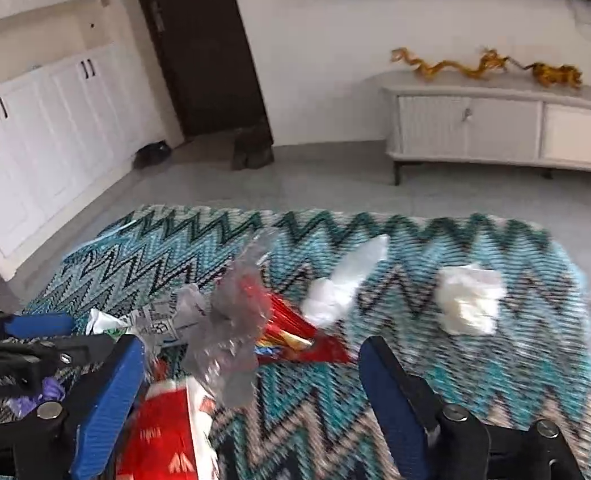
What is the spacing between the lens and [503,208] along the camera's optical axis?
1.125 m

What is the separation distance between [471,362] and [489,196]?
1196mm

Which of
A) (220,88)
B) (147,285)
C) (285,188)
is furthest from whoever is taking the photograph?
(220,88)

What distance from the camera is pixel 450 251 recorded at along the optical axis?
12.13 inches

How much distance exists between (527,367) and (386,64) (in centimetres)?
141.3

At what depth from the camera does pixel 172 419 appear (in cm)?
17.7

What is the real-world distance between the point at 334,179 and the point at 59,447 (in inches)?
59.37

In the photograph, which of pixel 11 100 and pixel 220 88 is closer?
pixel 11 100

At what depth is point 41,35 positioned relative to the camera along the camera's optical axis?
1.545 metres

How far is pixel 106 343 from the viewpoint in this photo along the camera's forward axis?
18.8 cm

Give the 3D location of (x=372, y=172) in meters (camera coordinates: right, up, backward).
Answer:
(0.338, 0.292, -1.483)

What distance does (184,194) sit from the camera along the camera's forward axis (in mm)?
1722

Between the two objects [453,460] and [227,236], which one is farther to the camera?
[227,236]

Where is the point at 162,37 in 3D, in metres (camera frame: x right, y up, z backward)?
(-0.916, 1.491, -2.106)

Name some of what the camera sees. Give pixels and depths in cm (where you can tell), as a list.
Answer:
- red wrapper [300,334]: 22.0 cm
- clear bag [232,317]
- dark door [187,5]: 191.3 cm

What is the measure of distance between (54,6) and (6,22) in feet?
1.205

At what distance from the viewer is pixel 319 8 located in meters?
1.257

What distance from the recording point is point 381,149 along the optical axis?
5.197ft
